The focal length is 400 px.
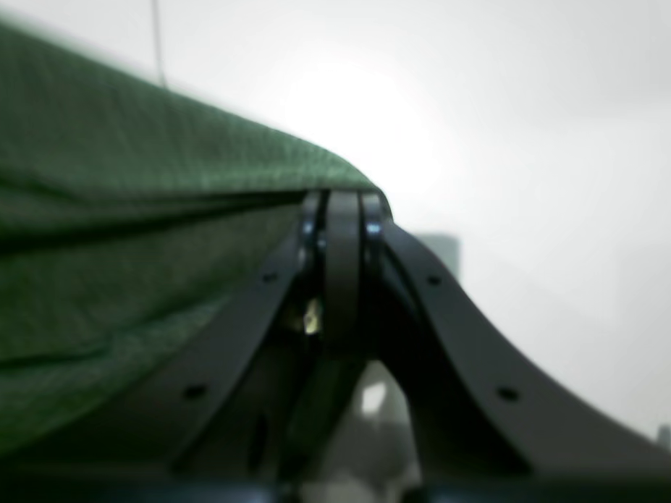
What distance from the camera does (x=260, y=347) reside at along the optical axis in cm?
6.8

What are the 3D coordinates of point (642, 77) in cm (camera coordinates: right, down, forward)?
(8.7, -5.0, 10.9)

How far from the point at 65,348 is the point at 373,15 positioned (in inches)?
5.37

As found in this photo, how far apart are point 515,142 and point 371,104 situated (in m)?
0.043

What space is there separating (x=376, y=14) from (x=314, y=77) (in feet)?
0.080

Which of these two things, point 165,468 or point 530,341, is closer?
point 165,468

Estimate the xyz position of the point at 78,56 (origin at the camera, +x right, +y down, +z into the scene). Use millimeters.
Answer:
(-79, -60, 124)

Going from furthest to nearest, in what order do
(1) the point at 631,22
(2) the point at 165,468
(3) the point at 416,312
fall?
(1) the point at 631,22, (3) the point at 416,312, (2) the point at 165,468

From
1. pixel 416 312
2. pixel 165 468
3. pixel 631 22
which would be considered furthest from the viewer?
pixel 631 22

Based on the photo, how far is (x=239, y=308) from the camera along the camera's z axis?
7.7 centimetres

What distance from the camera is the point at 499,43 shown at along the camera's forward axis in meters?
0.111

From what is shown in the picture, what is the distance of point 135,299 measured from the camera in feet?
0.403

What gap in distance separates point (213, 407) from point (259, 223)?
2.76 inches

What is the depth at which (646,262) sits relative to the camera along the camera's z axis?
0.377ft

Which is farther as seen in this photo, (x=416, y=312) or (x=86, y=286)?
(x=86, y=286)

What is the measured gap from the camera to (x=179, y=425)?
51 millimetres

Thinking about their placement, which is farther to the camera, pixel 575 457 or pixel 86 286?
pixel 86 286

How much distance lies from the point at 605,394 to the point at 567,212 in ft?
0.191

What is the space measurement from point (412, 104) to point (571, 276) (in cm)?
7.0

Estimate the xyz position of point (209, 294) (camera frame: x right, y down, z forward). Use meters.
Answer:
(-0.038, 0.013, 0.121)

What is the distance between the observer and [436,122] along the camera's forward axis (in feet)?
0.378

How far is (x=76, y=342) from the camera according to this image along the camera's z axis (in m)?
0.125

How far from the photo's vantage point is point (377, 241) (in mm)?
96
